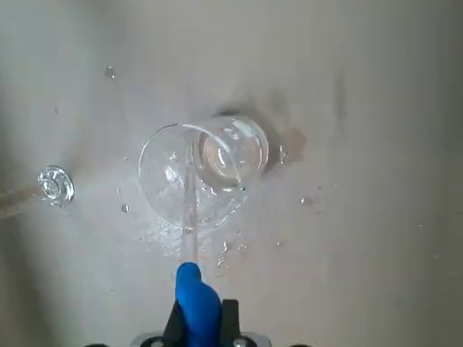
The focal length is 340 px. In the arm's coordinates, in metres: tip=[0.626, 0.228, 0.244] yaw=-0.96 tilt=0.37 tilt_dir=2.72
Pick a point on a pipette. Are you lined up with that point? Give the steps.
Pipette: at (194, 287)
Where the gripper would land: (289, 183)
Offset right in the picture ~ 0.000 m
Offset up in the picture ~ 0.022 m, ignoring height (the point only appears below the landing spot because of the viewpoint)
Picture right, in the arm's axes = (cos(yaw), sin(yaw)) = (cos(-0.96), sin(-0.96)) = (0.574, -0.819)
Picture up, in the arm's axes = (-sin(yaw), cos(yaw)) = (0.819, 0.574)
Move = offset right * picture right + offset up * picture up = 0.000 * (0.574, -0.819) + 0.022 * (0.819, 0.574) = (0.018, 0.013) m
New position = tip + move = (0.626, 0.228) + (0.018, 0.013) = (0.644, 0.241) m
Distance to move = sqrt(0.018**2 + 0.013**2) = 0.022 m
Lined up (within 0.02 m)? 0.022 >= 0.02, so no
